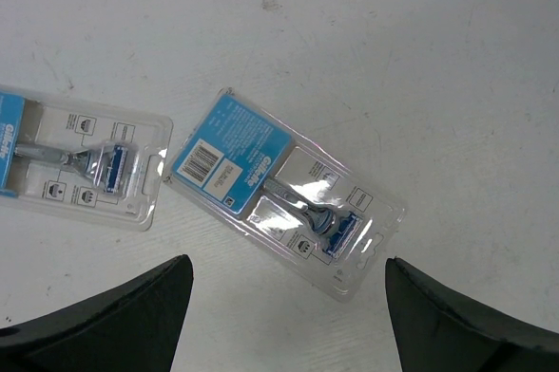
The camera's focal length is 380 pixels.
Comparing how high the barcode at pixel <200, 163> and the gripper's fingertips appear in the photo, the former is higher.
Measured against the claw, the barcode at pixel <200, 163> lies left.
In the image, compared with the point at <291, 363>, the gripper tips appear higher.
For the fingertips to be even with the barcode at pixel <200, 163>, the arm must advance 14.7 cm.
